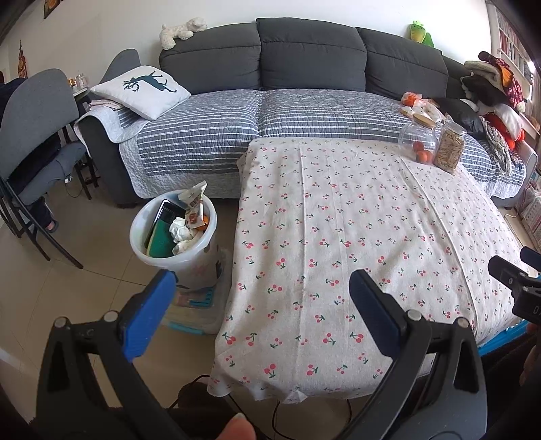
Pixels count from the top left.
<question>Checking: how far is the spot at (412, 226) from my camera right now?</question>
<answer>31.8 cm</answer>
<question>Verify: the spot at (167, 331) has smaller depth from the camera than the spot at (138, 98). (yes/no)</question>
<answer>Yes</answer>
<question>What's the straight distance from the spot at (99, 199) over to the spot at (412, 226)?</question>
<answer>146.6 cm</answer>
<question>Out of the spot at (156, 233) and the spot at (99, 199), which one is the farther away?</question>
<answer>The spot at (99, 199)</answer>
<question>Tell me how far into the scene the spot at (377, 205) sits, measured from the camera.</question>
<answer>36.6 cm</answer>
